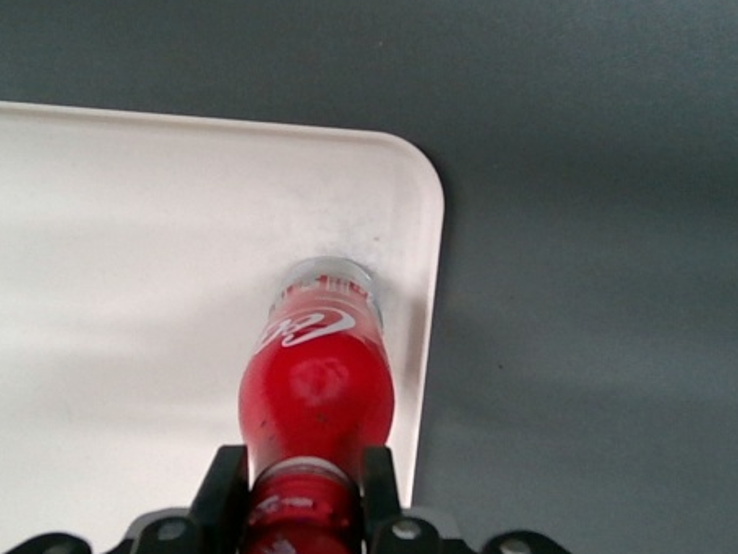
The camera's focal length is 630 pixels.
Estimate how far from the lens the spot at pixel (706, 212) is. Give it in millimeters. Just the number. 309
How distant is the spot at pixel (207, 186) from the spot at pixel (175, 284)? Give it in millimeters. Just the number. 52
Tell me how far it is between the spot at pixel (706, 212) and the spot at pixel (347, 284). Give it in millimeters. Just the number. 180
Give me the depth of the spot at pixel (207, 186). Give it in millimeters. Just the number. 304
